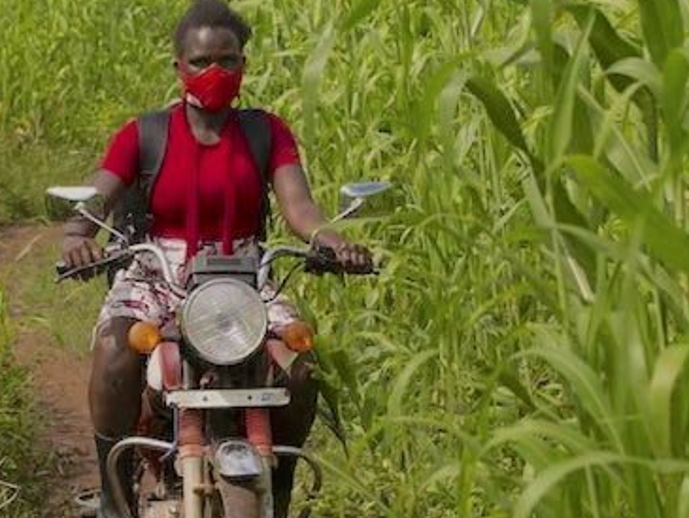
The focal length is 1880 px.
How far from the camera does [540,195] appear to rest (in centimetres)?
293

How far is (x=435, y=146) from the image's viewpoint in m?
5.36

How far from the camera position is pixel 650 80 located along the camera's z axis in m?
2.48

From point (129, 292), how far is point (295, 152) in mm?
633

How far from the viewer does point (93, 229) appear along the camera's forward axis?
17.7 ft

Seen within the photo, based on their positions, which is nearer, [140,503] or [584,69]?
[584,69]

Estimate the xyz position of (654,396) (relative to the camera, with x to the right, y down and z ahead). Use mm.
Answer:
(393, 174, 2410)

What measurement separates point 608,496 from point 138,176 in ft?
8.61

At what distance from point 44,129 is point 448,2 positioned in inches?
278

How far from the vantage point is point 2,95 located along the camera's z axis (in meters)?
12.5

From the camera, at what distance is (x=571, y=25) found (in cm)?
299

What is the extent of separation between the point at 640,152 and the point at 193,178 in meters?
2.59

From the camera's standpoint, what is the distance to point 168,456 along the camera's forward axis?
5.22m

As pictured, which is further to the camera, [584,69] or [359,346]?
[359,346]

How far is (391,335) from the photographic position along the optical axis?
228 inches

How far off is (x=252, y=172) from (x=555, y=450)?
2.44m

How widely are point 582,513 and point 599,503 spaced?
0.10ft

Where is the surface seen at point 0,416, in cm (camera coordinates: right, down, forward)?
(-122, 56, 663)

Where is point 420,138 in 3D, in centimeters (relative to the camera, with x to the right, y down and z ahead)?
(19, -30, 472)

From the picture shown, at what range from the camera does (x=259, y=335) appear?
4810 mm
